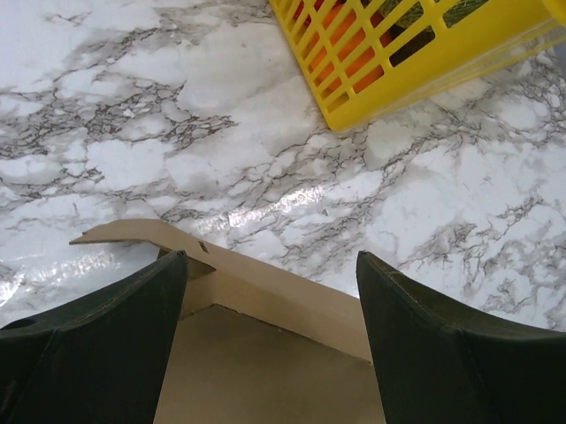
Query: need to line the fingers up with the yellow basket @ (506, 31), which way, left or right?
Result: Right.
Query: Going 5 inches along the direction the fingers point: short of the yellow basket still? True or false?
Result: False.
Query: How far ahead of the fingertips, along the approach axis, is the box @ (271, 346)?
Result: 0.9 inches.
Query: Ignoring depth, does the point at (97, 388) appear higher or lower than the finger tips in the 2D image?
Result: Lower.
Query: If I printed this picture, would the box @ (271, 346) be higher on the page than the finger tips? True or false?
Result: False.
